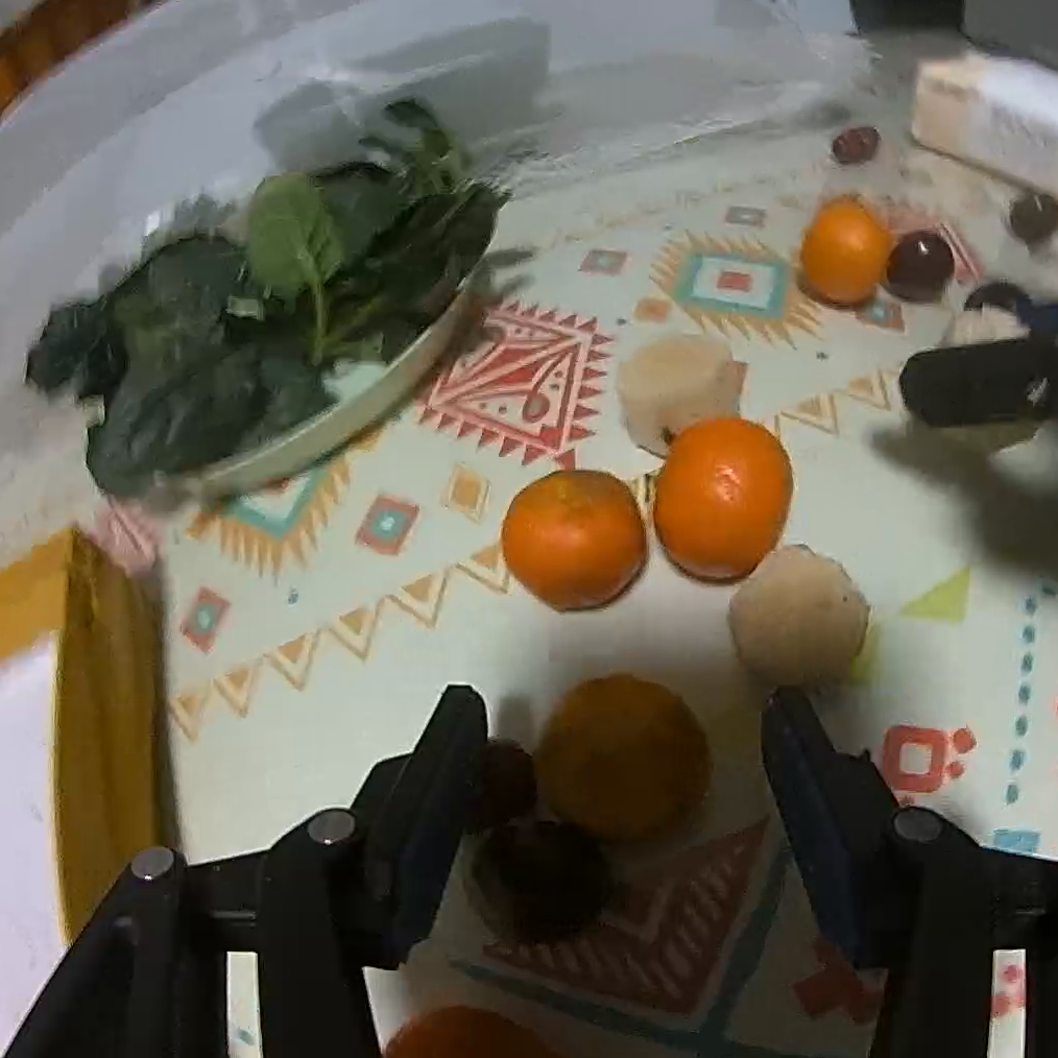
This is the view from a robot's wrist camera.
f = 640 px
### Across, is the orange at (727, 479) bigger than 60 millimeters? Reply YES or NO.
NO.

